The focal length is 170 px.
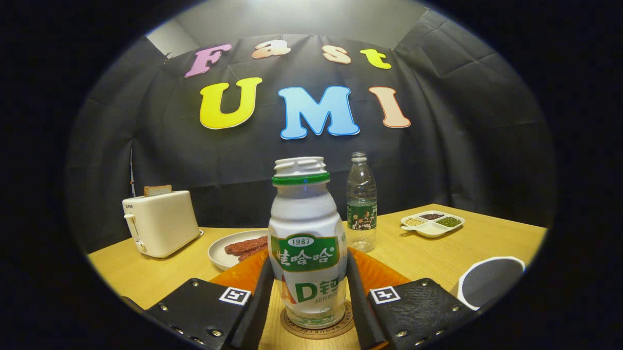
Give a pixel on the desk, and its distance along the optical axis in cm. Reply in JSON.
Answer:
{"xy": [421, 254], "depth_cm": 21.0}

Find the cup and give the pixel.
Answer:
(488, 283)

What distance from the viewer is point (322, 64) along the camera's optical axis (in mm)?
700

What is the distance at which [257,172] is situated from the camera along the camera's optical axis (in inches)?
23.77

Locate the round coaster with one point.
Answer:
(316,333)

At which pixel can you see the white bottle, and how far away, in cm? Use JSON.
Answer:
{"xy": [307, 244], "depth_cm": 9.0}

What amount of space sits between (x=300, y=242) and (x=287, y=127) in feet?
2.010

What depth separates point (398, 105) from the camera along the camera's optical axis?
2.385ft

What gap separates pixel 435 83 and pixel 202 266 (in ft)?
4.215

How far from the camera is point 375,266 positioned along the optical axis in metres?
0.093

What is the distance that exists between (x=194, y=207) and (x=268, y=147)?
408 millimetres

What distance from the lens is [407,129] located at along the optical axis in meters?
0.725

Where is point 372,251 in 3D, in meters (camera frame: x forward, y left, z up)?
(0.256, -0.108, -0.155)

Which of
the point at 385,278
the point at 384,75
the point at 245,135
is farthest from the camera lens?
the point at 384,75

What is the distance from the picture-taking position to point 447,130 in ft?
2.077

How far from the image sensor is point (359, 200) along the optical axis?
261mm

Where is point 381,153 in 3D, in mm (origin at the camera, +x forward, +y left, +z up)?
(688, -307, 110)

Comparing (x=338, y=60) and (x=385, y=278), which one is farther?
(x=338, y=60)

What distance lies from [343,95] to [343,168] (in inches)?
15.58

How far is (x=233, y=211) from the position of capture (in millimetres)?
576

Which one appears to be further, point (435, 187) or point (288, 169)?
point (435, 187)
